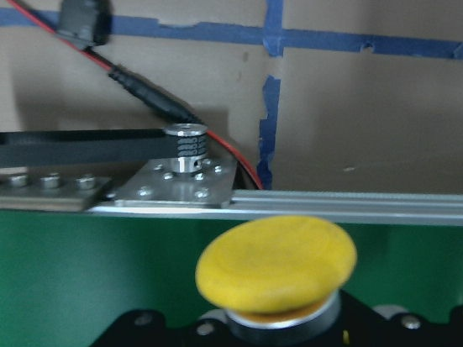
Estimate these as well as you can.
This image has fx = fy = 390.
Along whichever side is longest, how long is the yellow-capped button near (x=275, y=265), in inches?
~2.0 inches
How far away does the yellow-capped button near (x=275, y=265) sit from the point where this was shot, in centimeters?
~11.8 centimeters
